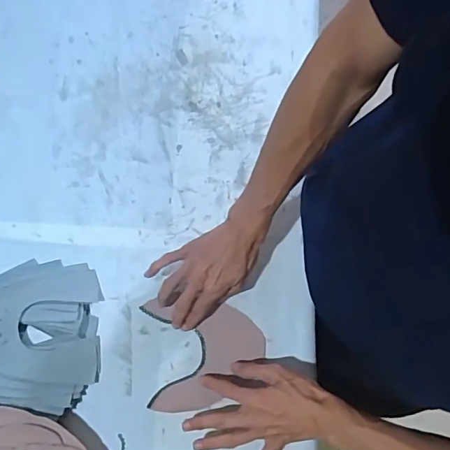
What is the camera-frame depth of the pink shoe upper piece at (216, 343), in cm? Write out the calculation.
Opposite edges: (147, 407), (262, 332)
Real size parallel to the image plane ~ 19.1 cm
Size in pixels = sqrt((262 - 147)**2 + (407 - 332)**2) = 137 px
Focal length ~ 450 px
Distance = focal length * real size / size in pixels = 450 * 19.1 / 137 = 62.7 cm
